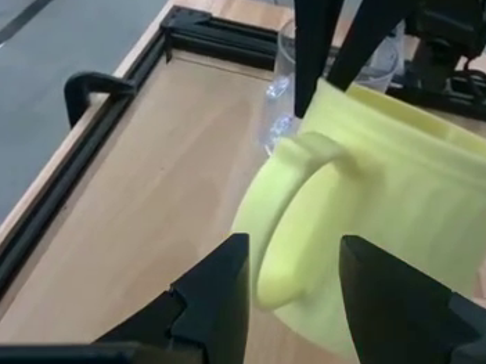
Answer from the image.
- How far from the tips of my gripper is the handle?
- About 3.0 cm.
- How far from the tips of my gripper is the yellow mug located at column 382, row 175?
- About 4.4 cm.
